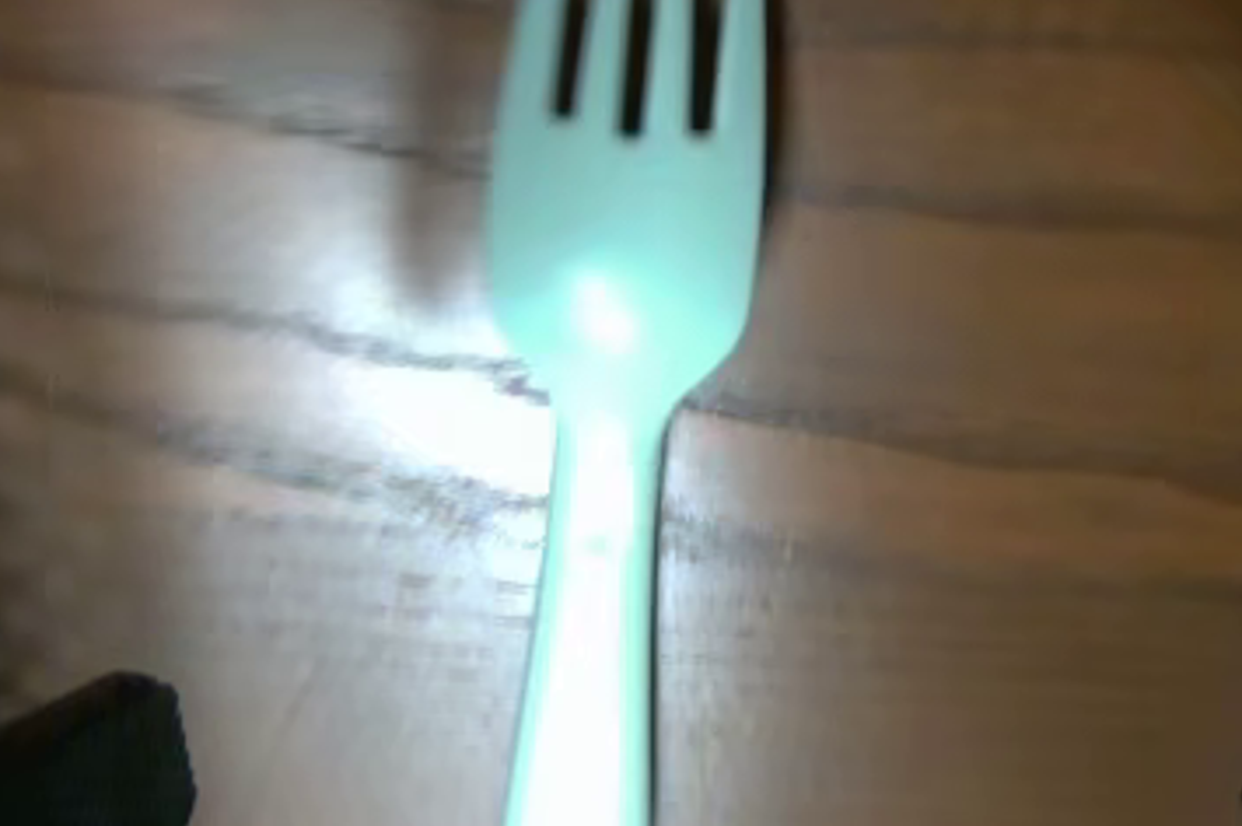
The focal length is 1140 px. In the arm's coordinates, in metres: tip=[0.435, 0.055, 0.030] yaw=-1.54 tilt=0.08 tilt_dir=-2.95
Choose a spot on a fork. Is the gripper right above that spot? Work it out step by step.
Fork: at (627, 208)
Spot straight below the gripper: (703, 476)
Error right in the image ≈ -0.007 m
Error up in the image ≈ 0.038 m
Image right, in the arm's axes = (cos(yaw), sin(yaw)) = (cos(-1.54), sin(-1.54)) = (0.031, -1.000)
Image up, in the arm's axes = (-sin(yaw), cos(yaw)) = (1.000, 0.031)
Move = error right × image right + error up × image up = -0.007 × (0.031, -1.000) + 0.038 × (1.000, 0.031) = (0.038, 0.008) m
New position = tip + move = (0.435, 0.055) + (0.038, 0.008) = (0.473, 0.063) m
Length of the move = √(0.038² + 0.008²) = 0.039 m
Lined up (within 0.02 m)? 0.039 ≥ 0.02, so no
